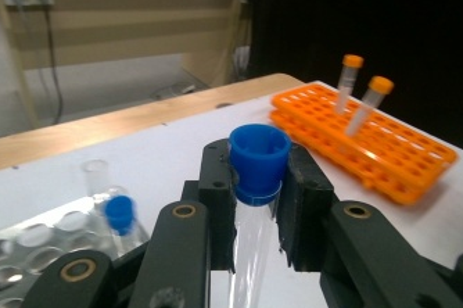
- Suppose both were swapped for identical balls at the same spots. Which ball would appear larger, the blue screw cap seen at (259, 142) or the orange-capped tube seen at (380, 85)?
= the blue screw cap
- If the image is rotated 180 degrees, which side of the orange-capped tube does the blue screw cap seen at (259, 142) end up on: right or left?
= right
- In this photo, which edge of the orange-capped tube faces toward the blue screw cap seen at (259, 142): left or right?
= left
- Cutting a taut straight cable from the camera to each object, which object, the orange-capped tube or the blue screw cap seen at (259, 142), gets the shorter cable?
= the blue screw cap
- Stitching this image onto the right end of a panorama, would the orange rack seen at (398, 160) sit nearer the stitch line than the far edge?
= no
